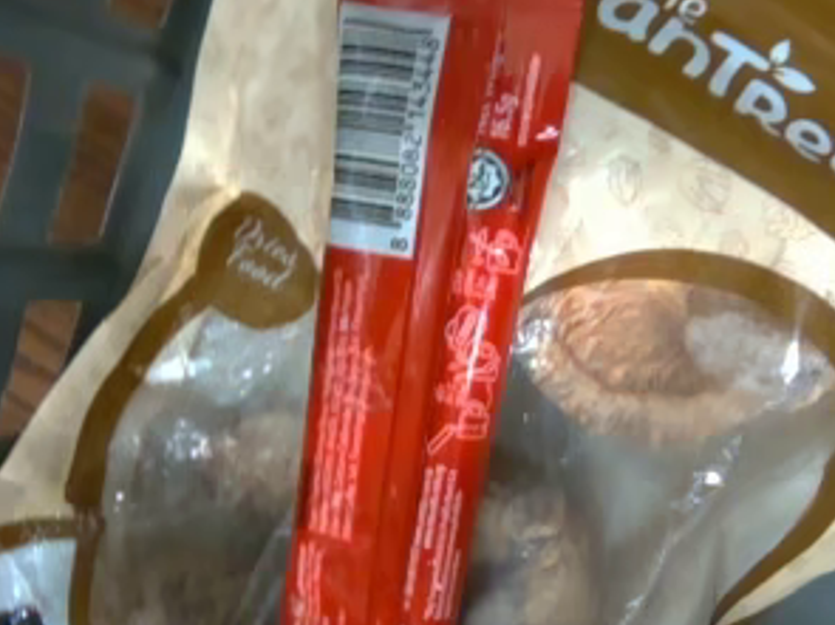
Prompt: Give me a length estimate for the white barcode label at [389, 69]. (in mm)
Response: That's around 31 mm.

